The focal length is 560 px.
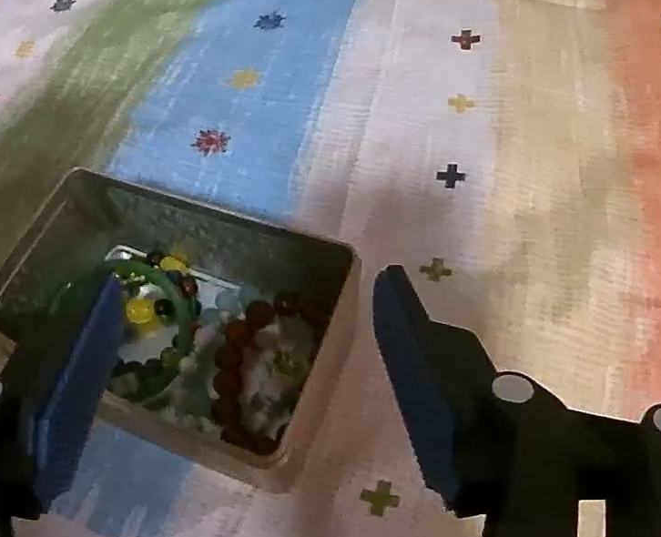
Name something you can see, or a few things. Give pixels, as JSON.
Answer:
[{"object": "bangle", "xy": [157, 282]}]

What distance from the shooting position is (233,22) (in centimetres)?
37.6

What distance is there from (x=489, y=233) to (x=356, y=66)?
144mm

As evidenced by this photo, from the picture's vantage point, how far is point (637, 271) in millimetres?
277

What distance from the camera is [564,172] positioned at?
306 millimetres

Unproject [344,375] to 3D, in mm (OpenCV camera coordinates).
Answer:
(7, 50, 258)

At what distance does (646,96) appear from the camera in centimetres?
32.9

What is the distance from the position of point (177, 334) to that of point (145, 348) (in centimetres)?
1.9

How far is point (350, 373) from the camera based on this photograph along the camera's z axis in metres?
0.259

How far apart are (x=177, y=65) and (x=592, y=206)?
0.937 ft

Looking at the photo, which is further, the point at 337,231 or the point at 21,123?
the point at 21,123

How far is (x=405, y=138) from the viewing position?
0.321 metres

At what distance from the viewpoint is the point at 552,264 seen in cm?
28.1

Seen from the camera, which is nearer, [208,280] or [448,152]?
[208,280]

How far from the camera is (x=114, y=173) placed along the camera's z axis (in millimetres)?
315

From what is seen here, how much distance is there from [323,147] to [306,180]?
2.5 cm

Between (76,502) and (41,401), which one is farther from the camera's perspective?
(76,502)

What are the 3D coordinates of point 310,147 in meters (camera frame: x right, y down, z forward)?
(-0.012, -0.071, 0.323)
